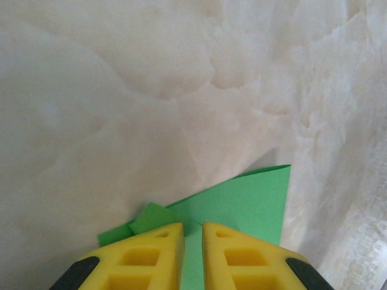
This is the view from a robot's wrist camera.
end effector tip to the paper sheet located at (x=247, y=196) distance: 37mm
